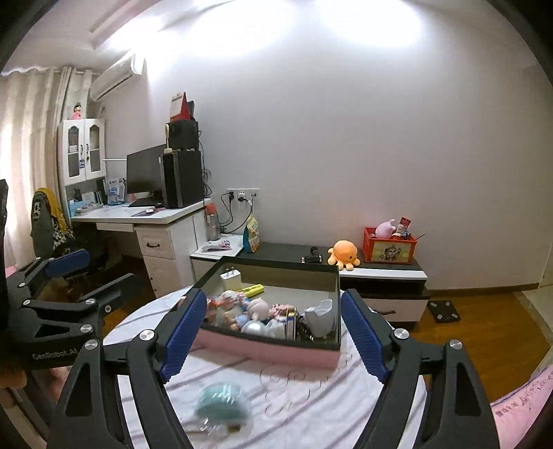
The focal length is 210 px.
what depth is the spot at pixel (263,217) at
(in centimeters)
The camera is separated from the spot at pixel (263,217) by 149.4 centimeters.

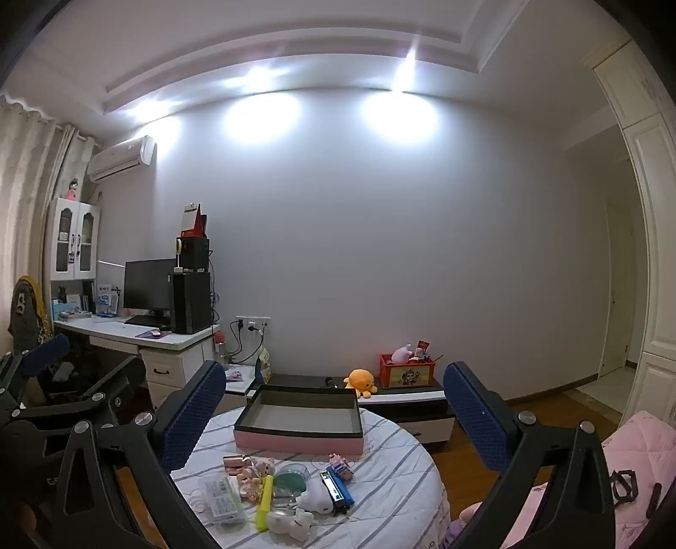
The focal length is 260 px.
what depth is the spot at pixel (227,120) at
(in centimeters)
The camera is separated from the spot at pixel (227,120) by 161.7 centimeters.

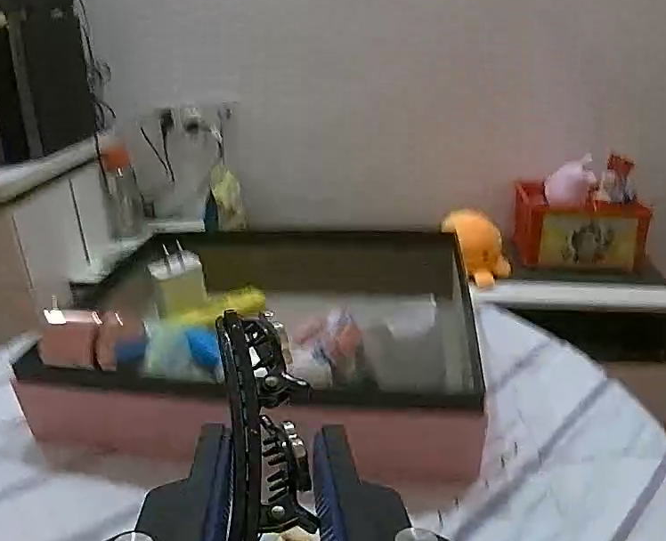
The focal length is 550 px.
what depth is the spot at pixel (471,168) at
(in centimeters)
The camera is separated from the spot at pixel (471,168) by 138.3 centimeters.

